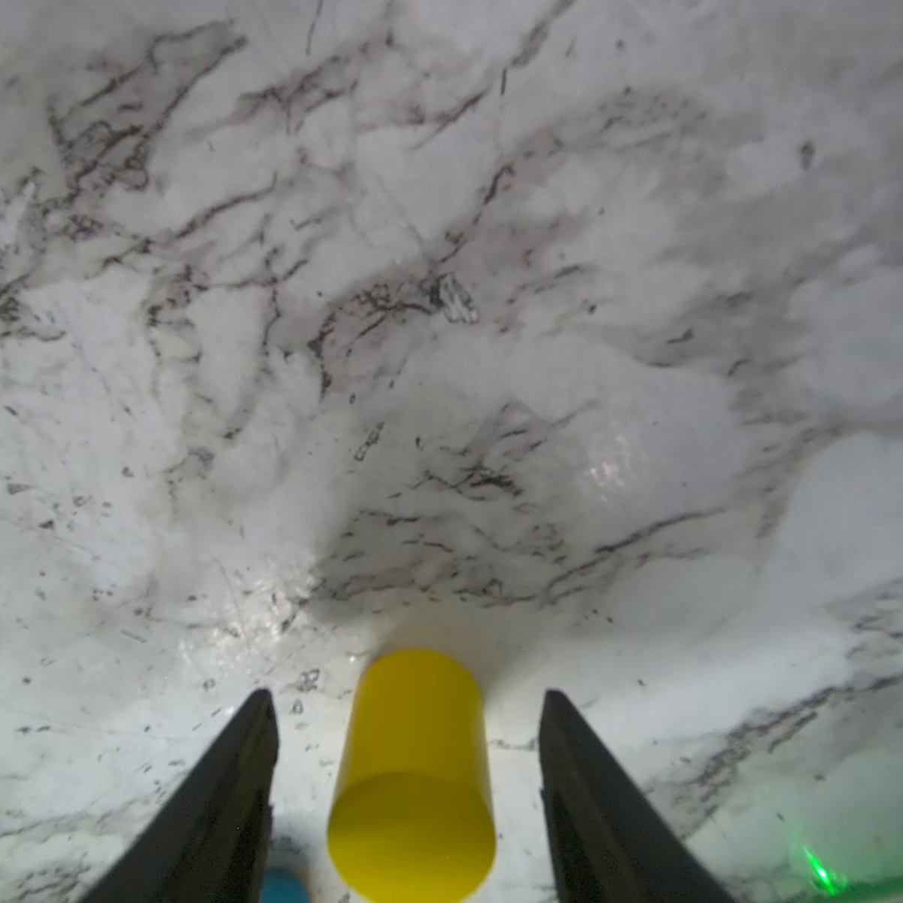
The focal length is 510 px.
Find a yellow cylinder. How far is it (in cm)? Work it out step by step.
Pixel: (410, 825)
Edge pixels: (339, 776), (487, 776)
Size in the image = 487 - 339 = 148 px
Physical size ≈ 2.7 cm
Distance = focal length * physical size / size in the image = 510 * 2.7 / 148 = 9.3 cm
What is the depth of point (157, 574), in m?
0.113
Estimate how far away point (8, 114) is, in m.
0.092
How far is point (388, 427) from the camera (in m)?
0.102
